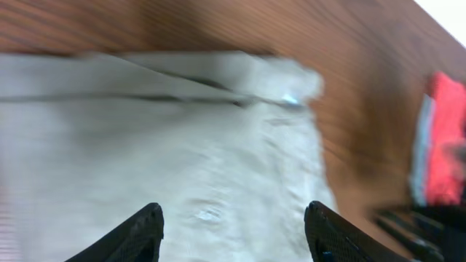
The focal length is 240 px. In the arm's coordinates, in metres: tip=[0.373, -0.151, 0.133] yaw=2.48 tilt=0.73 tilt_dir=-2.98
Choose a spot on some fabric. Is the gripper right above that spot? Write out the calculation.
Fabric: at (173, 129)
Spot straight below the gripper: (153, 174)
Error right in the image ≈ 0.017 m
Error up in the image ≈ 0.041 m
Image right, in the arm's axes = (cos(yaw), sin(yaw)) = (cos(2.48), sin(2.48)) = (-0.789, 0.614)
Image up, in the arm's axes = (-sin(yaw), cos(yaw)) = (-0.614, -0.789)
Move = error right × image right + error up × image up = 0.017 × (-0.789, 0.614) + 0.041 × (-0.614, -0.789) = (-0.039, -0.022) m
New position = tip + move = (0.373, -0.151) + (-0.039, -0.022) = (0.334, -0.173) m
Length of the move = √((-0.039)² + (-0.022)²) = 0.045 m
Lined up (within 0.02 m)? 0.045 ≥ 0.02, so no
